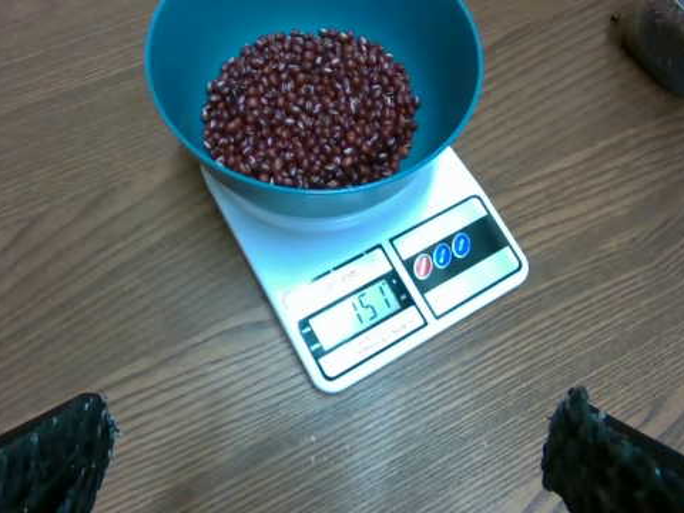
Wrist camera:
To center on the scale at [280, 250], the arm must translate left.
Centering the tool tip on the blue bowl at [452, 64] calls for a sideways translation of 6.4 cm to the right.
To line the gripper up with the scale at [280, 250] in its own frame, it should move 3.4 cm to the left and 4.3 cm down.
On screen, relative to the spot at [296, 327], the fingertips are lower.
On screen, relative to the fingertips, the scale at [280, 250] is higher.
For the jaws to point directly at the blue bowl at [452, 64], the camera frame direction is up.
